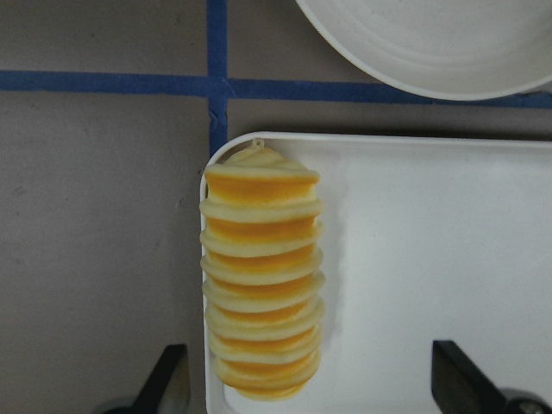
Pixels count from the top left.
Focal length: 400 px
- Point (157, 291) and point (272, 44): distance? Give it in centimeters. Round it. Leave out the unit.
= 16
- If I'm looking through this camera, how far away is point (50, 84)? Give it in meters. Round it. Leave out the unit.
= 0.20
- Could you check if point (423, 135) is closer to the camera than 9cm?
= No
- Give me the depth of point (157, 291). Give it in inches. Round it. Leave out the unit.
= 10
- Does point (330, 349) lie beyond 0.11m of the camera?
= Yes
